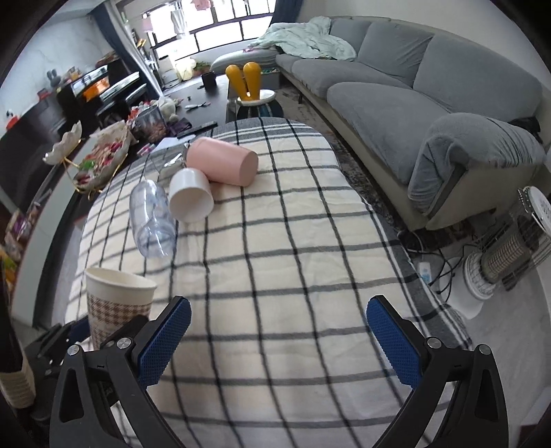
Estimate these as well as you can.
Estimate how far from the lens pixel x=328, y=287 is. The depth is 23.5cm.
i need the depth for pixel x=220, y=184 The camera is 35.1cm from pixel x=220, y=184.
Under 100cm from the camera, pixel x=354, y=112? Yes
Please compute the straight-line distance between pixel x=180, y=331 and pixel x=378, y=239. That's roughly 25.1cm.
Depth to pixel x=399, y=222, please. Looks like 81.9cm.
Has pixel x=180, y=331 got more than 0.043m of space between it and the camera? Yes
